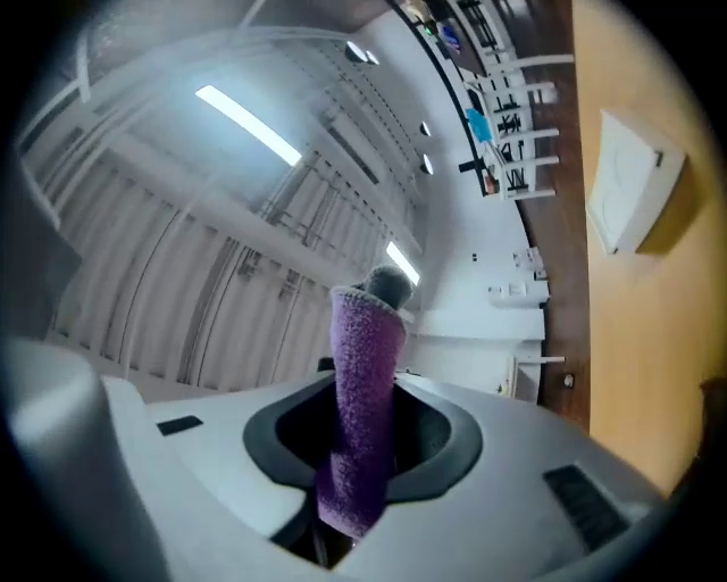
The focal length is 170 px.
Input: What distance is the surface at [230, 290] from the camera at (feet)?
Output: 4.7 feet
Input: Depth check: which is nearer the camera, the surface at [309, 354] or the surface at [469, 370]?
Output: The surface at [309, 354]
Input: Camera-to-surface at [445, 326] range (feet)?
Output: 10.6 feet
